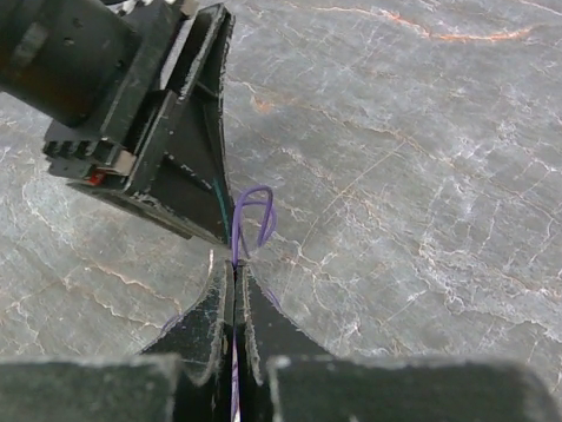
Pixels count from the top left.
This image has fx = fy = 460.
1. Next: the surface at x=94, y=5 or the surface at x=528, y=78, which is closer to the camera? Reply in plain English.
Between the surface at x=94, y=5 and the surface at x=528, y=78, the one that comes first in depth is the surface at x=94, y=5.
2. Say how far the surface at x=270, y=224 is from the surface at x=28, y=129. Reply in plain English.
The surface at x=270, y=224 and the surface at x=28, y=129 sit about 9.5 inches from each other.
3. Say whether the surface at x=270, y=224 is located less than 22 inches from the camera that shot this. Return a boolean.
true
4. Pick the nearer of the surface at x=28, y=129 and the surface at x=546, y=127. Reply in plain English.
Between the surface at x=28, y=129 and the surface at x=546, y=127, the one more in the foreground is the surface at x=546, y=127.
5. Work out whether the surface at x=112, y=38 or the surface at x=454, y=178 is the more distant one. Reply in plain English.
Comparing the surface at x=112, y=38 with the surface at x=454, y=178, the object at greater depth is the surface at x=454, y=178.
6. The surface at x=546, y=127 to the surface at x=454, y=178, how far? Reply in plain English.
The Euclidean distance from the surface at x=546, y=127 to the surface at x=454, y=178 measures 3.0 inches.
